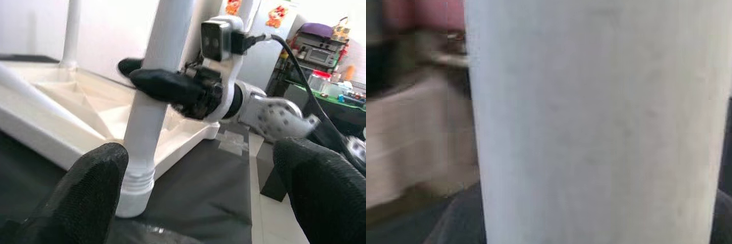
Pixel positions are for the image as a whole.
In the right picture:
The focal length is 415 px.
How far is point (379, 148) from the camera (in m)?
0.732
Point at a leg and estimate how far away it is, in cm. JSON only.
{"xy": [601, 139], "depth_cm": 5.1}
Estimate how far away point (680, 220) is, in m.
0.055
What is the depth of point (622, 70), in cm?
5.0
